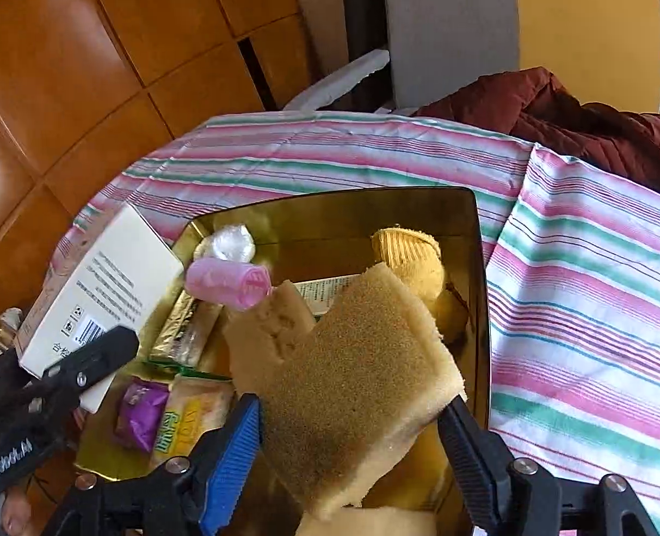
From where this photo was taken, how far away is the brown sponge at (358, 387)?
about 8.8 cm
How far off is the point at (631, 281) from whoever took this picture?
about 19.2 cm
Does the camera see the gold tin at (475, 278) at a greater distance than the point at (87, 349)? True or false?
true
